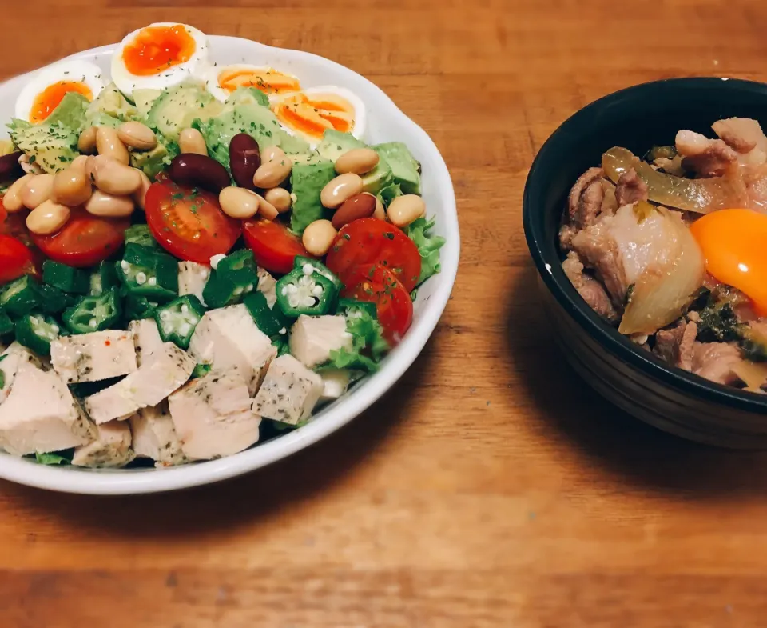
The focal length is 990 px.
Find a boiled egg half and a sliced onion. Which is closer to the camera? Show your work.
Boiled egg half: pixel (160, 57), depth ≈ 48.0 cm
Sliced onion: pixel (678, 185), depth ≈ 39.7 cm
Compare the depths: 39.7 < 48.0
Closer: sliced onion
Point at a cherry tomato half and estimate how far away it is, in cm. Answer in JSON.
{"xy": [83, 239], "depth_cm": 38.9}
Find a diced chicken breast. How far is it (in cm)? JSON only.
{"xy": [142, 386], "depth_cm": 36.0}
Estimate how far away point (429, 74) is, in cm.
54.2
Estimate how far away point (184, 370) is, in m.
0.36
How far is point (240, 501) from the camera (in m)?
0.39
